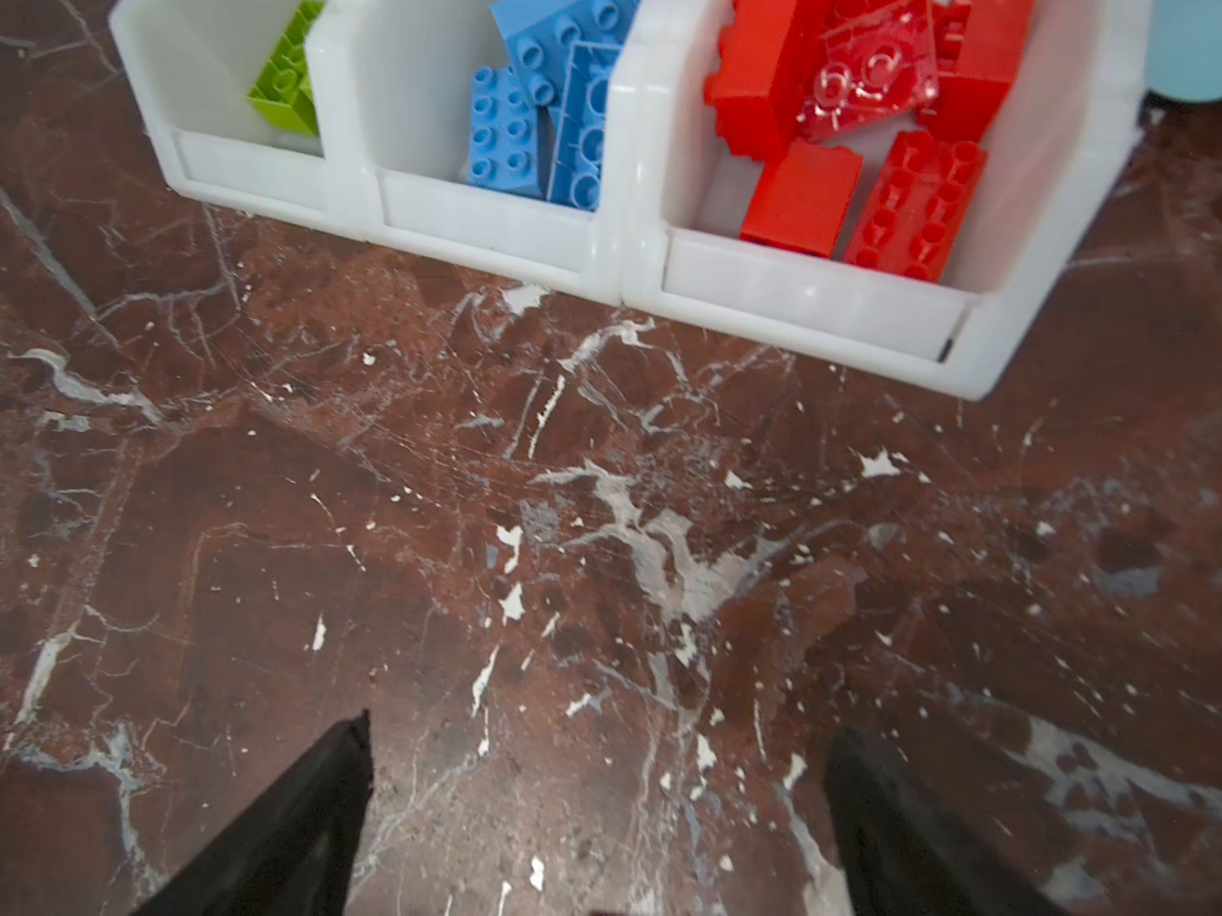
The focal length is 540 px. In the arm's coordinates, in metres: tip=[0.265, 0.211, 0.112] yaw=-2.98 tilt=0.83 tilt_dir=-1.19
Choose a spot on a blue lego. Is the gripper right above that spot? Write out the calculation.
Blue lego: pixel (506, 118)
Where the gripper would land: (654, 692)
Offset right in the image: about -0.052 m
Offset up in the image: about 0.222 m
Image right, in the arm's axes = (cos(yaw), sin(yaw)) = (cos(-2.98), sin(-2.98)) = (-0.987, -0.161)
Image up, in the arm's axes = (-sin(yaw), cos(yaw)) = (0.161, -0.987)
Move = offset right * image right + offset up * image up = -0.052 * (-0.987, -0.161) + 0.222 * (0.161, -0.987) = (0.087, -0.211) m
New position = tip + move = (0.265, 0.211) + (0.087, -0.211) = (0.352, 0.000) m
Length of the move = sqrt(0.087^2 + (-0.211)^2) = 0.228 m
Lined up (within 0.02 m)? 0.228 >= 0.02, so no
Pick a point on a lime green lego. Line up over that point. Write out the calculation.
Lime green lego: pixel (281, 95)
Where the gripper would land: (654, 692)
Offset right in the image: about -0.178 m
Offset up in the image: about 0.270 m
Image right, in the arm's axes = (cos(yaw), sin(yaw)) = (cos(-2.98), sin(-2.98)) = (-0.987, -0.161)
Image up, in the arm's axes = (-sin(yaw), cos(yaw)) = (0.161, -0.987)
Move = offset right * image right + offset up * image up = -0.178 * (-0.987, -0.161) + 0.270 * (0.161, -0.987) = (0.219, -0.238) m
New position = tip + move = (0.265, 0.211) + (0.219, -0.238) = (0.484, -0.027) m
Length of the move = sqrt(0.219^2 + (-0.238)^2) = 0.323 m
Lined up to begin with (within 0.02 m)? 0.323 >= 0.02, so no
